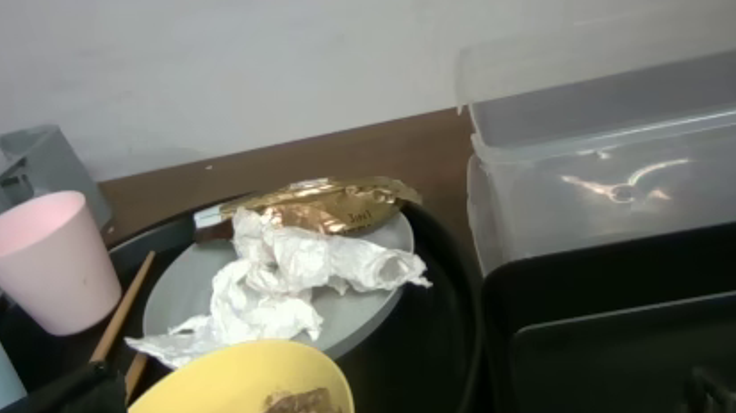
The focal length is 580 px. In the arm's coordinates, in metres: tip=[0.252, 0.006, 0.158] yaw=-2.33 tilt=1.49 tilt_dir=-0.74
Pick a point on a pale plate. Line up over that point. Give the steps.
Pale plate: pixel (353, 314)
Where the gripper would land: below the picture
Gap right in the picture ≈ -0.068 m
Gap up in the picture ≈ 0.210 m
Picture right, in the arm's axes = (cos(yaw), sin(yaw)) = (cos(-2.33), sin(-2.33)) = (-0.688, -0.725)
Picture up, in the arm's axes = (-sin(yaw), cos(yaw)) = (0.725, -0.688)
Move = gap right * picture right + gap up * picture up = -0.068 * (-0.688, -0.725) + 0.210 * (0.725, -0.688) = (0.199, -0.095) m
New position = tip + move = (0.252, 0.006) + (0.199, -0.095) = (0.451, -0.089) m
Length of the move = sqrt(0.199^2 + (-0.095)^2) = 0.221 m
Already lined up (within 0.02 m)? 0.221 >= 0.02, so no
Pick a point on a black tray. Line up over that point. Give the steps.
Black tray: pixel (594, 358)
Where the gripper would land: below the picture
Gap right in the picture ≈ 0.064 m
Gap up in the picture ≈ 0.150 m
Picture right, in the arm's axes = (cos(yaw), sin(yaw)) = (cos(-2.33), sin(-2.33)) = (-0.688, -0.725)
Picture up, in the arm's axes = (-sin(yaw), cos(yaw)) = (0.725, -0.688)
Move = gap right * picture right + gap up * picture up = 0.064 * (-0.688, -0.725) + 0.150 * (0.725, -0.688) = (0.065, -0.150) m
New position = tip + move = (0.252, 0.006) + (0.065, -0.150) = (0.317, -0.144) m
Length of the move = sqrt(0.065^2 + (-0.150)^2) = 0.163 m
Already lined up (within 0.02 m)? 0.163 >= 0.02, so no
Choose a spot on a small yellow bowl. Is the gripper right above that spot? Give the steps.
Small yellow bowl: pixel (195, 408)
Where the gripper would land: below the picture
Gap right in the picture ≈ -0.137 m
Gap up in the picture ≈ 0.129 m
Picture right, in the arm's axes = (cos(yaw), sin(yaw)) = (cos(-2.33), sin(-2.33)) = (-0.688, -0.725)
Picture up, in the arm's axes = (-sin(yaw), cos(yaw)) = (0.725, -0.688)
Move = gap right * picture right + gap up * picture up = -0.137 * (-0.688, -0.725) + 0.129 * (0.725, -0.688) = (0.188, 0.011) m
New position = tip + move = (0.252, 0.006) + (0.188, 0.011) = (0.440, 0.017) m
Length of the move = sqrt(0.188^2 + 0.011^2) = 0.188 m
Lined up (within 0.02 m)? 0.188 >= 0.02, so no
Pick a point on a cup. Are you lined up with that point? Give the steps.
Cup: pixel (36, 248)
Where the gripper would land: below the picture
Gap right in the picture ≈ -0.262 m
Gap up in the picture ≈ 0.237 m
Picture right, in the arm's axes = (cos(yaw), sin(yaw)) = (cos(-2.33), sin(-2.33)) = (-0.688, -0.725)
Picture up, in the arm's axes = (-sin(yaw), cos(yaw)) = (0.725, -0.688)
Move = gap right * picture right + gap up * picture up = -0.262 * (-0.688, -0.725) + 0.237 * (0.725, -0.688) = (0.352, 0.027) m
New position = tip + move = (0.252, 0.006) + (0.352, 0.027) = (0.604, 0.033) m
Length of the move = sqrt(0.352^2 + 0.027^2) = 0.353 m
Lined up (within 0.02 m)? 0.353 >= 0.02, so no
